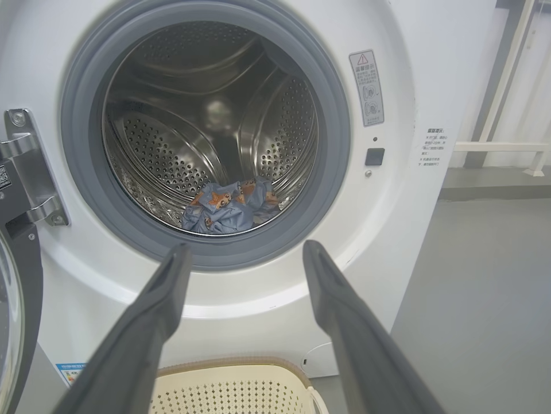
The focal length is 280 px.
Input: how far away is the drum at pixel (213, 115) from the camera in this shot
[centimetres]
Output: 56.3
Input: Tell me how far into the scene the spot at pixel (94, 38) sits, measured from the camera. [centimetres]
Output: 22.5
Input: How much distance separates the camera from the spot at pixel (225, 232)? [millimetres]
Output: 471
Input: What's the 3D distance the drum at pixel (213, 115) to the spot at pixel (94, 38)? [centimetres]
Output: 34.2
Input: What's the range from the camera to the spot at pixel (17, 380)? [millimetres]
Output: 175
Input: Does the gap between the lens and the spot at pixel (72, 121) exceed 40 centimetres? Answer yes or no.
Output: No
